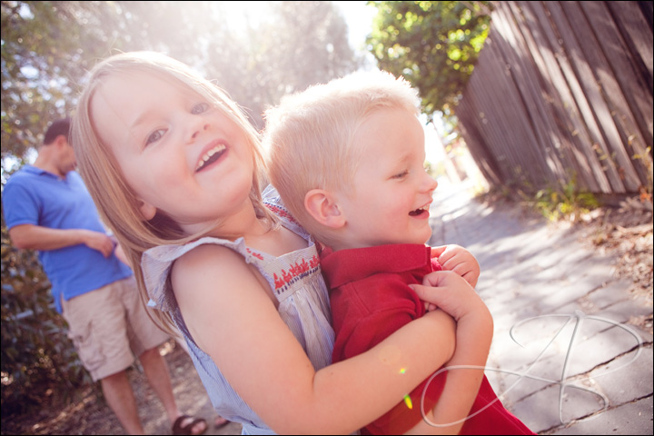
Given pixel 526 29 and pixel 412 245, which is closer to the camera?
pixel 412 245

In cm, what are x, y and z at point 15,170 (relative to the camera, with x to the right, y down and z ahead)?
(-258, -40, 392)

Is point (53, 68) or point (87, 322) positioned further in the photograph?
point (53, 68)

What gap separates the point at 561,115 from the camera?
3994 mm

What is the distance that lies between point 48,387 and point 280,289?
14.9 feet

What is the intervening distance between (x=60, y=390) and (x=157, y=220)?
4016mm

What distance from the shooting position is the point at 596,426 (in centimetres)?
178

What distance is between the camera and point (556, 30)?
3.52 m

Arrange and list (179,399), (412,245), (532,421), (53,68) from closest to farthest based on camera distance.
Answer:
(412,245)
(532,421)
(179,399)
(53,68)

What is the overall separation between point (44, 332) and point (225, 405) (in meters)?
3.76

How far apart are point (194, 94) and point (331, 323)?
622 millimetres

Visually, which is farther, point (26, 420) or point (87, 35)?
point (87, 35)

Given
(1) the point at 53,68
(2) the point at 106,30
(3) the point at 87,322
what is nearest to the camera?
(3) the point at 87,322

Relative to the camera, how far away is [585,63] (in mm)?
3287

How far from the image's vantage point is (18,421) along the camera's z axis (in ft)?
13.6

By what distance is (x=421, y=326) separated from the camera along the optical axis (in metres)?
0.87

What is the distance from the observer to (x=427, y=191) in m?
1.05

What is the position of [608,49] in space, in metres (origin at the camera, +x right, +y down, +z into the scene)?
(1.79, -1.07, 3.00)

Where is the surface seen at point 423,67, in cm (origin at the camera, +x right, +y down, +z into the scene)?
(148, -229, 721)

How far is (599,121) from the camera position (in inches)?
134

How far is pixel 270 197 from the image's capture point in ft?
4.80

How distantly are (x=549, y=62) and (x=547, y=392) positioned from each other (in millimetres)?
2756

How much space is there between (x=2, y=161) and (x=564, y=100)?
15.1 ft
